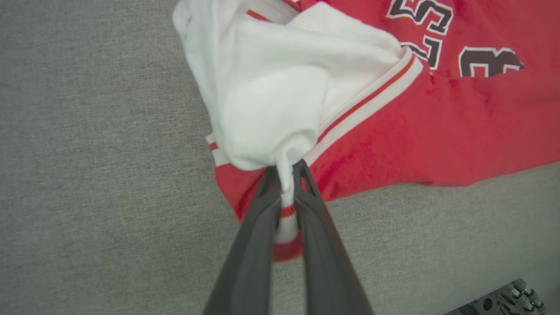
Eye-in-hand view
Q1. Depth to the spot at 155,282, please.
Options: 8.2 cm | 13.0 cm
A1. 13.0 cm

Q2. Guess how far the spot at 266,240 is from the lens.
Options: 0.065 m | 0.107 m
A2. 0.065 m

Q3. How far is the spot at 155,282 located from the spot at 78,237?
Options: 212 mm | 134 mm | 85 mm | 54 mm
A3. 54 mm

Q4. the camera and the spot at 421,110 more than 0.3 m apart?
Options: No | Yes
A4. No

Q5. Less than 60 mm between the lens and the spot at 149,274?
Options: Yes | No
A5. No

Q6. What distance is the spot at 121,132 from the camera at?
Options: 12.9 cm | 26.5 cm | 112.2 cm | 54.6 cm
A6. 12.9 cm

